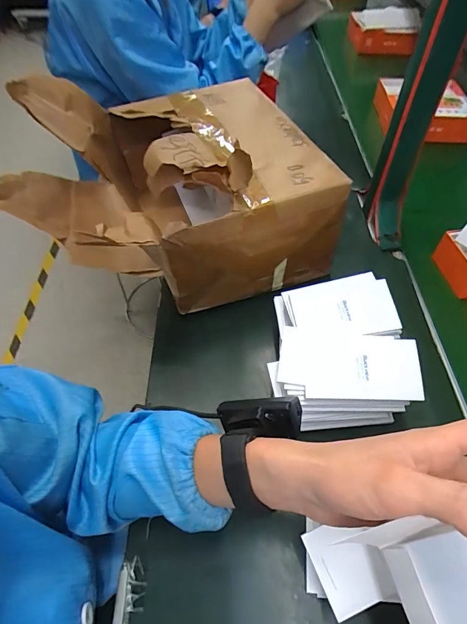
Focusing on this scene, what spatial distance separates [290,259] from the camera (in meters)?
0.51

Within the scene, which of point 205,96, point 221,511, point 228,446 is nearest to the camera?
point 228,446

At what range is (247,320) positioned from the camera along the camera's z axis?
51.9 centimetres

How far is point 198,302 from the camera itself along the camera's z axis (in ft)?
1.65

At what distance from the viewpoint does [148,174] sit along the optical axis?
46.7 centimetres

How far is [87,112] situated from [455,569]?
685 mm

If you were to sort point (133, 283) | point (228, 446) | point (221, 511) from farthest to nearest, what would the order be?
1. point (133, 283)
2. point (221, 511)
3. point (228, 446)

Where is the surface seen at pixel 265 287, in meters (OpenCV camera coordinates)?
(0.047, -0.033, 0.526)

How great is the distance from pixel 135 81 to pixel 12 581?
797mm

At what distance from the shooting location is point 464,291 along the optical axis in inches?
20.81

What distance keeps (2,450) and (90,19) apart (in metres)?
0.73

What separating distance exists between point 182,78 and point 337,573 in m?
0.80

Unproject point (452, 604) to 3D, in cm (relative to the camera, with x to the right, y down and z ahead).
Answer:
(13.5, 18.0, 20.1)

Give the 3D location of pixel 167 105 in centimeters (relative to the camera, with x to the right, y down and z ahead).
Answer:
(-10.3, -31.7, 59.7)

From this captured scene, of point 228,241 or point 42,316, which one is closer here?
point 228,241

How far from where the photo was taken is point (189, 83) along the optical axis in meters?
0.71

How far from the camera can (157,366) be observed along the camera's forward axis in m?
0.48

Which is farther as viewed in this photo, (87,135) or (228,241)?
(87,135)

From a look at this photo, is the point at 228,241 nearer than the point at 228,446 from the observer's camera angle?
No

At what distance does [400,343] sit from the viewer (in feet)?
1.26

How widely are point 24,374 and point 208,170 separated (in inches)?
11.58

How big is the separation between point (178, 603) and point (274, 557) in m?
0.10

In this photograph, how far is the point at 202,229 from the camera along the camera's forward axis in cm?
41.0
